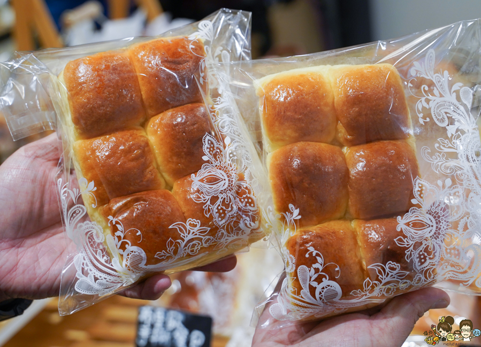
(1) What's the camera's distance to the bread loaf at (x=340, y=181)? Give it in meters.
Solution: Around 0.281 meters
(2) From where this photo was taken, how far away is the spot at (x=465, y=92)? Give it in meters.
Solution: Around 0.289 meters
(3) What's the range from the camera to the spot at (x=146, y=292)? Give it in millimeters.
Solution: Around 317 millimeters
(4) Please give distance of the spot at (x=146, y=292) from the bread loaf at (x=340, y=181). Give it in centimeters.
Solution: Around 17.6 centimeters
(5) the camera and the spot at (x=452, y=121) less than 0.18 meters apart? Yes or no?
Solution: No
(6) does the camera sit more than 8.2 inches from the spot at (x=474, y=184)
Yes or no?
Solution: Yes
